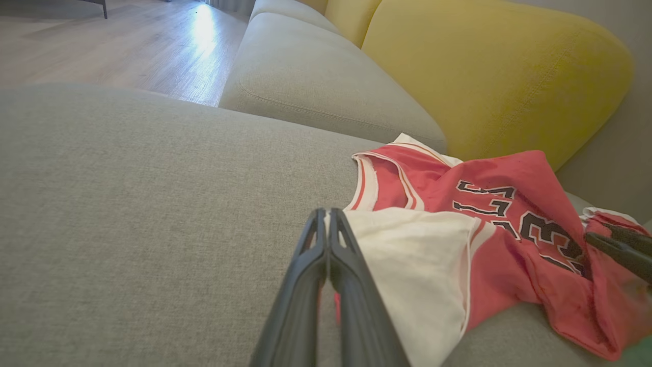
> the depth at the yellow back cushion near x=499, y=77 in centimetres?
The depth is 58 centimetres.
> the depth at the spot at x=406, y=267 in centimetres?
The depth is 13 centimetres.
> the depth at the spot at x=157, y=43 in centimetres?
The depth is 144 centimetres.
